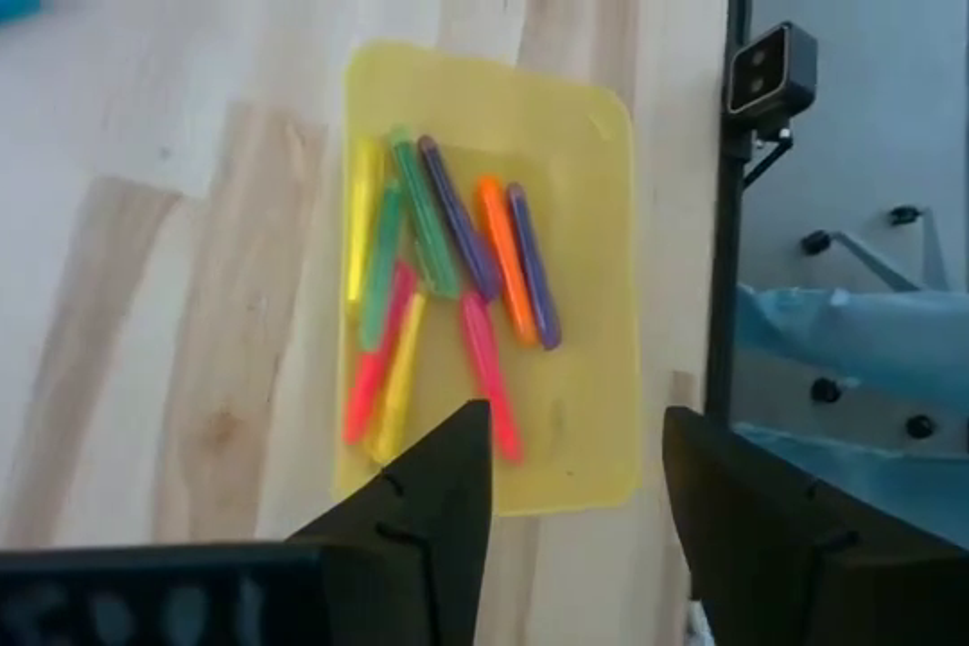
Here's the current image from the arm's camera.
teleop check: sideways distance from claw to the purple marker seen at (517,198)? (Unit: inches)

left 0.7 in

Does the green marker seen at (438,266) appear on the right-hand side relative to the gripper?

nope

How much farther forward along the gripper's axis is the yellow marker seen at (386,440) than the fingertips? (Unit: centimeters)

13.6 cm

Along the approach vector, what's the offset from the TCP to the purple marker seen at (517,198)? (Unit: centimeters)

21.3 cm

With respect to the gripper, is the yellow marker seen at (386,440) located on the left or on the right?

left

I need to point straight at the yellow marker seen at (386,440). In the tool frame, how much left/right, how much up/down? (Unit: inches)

left 3.0 in and down 3.3 in

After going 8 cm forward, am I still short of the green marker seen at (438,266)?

yep

